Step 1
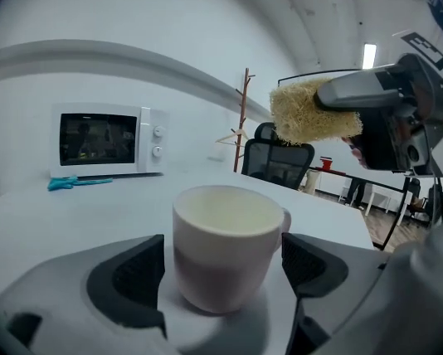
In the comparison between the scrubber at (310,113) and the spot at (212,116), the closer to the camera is the scrubber at (310,113).
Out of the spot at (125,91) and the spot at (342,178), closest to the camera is the spot at (125,91).
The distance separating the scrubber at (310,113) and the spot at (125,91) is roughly 101.6 cm.
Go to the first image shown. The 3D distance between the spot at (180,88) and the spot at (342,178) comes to 426.9 cm.
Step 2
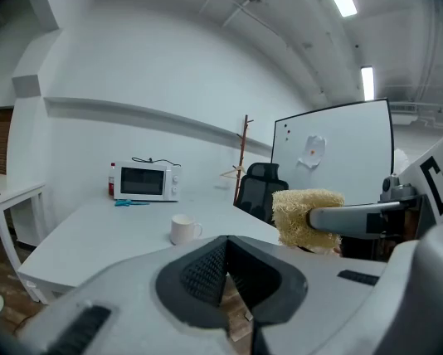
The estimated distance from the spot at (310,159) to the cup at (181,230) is 118.7 cm.
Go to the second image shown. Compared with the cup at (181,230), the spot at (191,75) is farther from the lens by 68.5 cm.
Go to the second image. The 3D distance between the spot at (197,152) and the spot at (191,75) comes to 83.1 cm.
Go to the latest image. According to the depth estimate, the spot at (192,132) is 131.2 cm from the camera.
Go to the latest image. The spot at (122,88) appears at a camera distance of 77.4 cm.
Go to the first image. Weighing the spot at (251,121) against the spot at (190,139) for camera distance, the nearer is the spot at (190,139).
